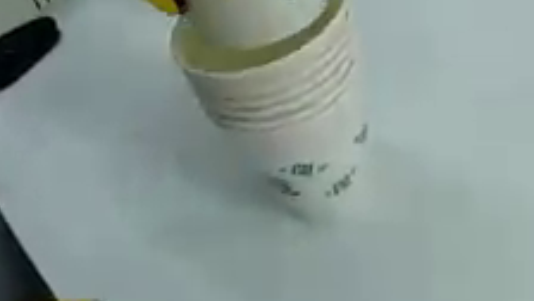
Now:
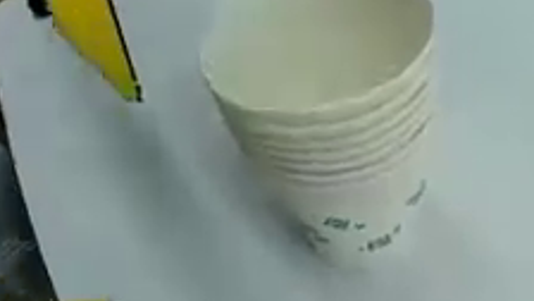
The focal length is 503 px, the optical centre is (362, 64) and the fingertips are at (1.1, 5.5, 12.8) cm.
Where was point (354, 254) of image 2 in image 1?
[320, 199]
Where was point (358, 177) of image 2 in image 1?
[311, 114]
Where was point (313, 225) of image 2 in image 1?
[280, 177]
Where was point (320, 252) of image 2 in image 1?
[289, 204]
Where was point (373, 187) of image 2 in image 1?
[324, 122]
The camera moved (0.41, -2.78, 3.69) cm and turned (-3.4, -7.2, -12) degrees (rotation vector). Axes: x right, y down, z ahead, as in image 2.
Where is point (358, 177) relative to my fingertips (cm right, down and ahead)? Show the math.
Match in image 1: (311, 114)
Lens distortion: small
With the camera's turn undone = (311, 114) rotated by (3.4, 7.2, 12) degrees = (368, 79)
Disparity in y = 79 - 177 = -98 px
Pixels from centre = 79 - 64 = 15 px
Depth = (focal length * move down - pixels from centre * move ahead) / disparity = (503 * (-2.78) - 15 * 3.69) / (-98) = (-1398.34 - 55.35) / (-98) = -1453.69 / (-98) = 14.8 cm
Right of the camera = (x - centre x) * depth / focal length = (358 - 362) * 14.8 / 503 = -0.1 cm
Down from the camera = (y - centre y) * depth / focal length = (177 - 64) * 14.8 / 503 = 3.3 cm
From the fingertips = (right, down, depth) - fingertips = (-0.1, 3.3, 14.8) - (1.1, 5.5, 12.8) = (-1.2, -2.2, 2.0) cm
Between the fingers? no
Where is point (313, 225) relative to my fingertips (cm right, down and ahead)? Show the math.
Match in image 1: (280, 177)
Lens distortion: small
With the camera's turn undone = (280, 177) rotated by (3.4, 7.2, 12) degrees = (326, 132)
Disparity in y = 132 - 225 = -93 px
Pixels from centre = 132 - 64 = 68 px
Depth = (focal length * move down - pixels from centre * move ahead) / disparity = (503 * (-2.78) - 68 * 3.69) / (-93) = (-1398.34 - 250.92) / (-93) = -1649.26 / (-93) = 17.7 cm
Right of the camera ~ -1.8 cm
Down from the camera ~ 5.9 cm
From the fingertips = (right, down, depth) - fingertips = (-1.8, 5.9, 17.7) - (1.1, 5.5, 12.8) = (-2.9, 0.4, 4.9) cm
Between the fingers? no
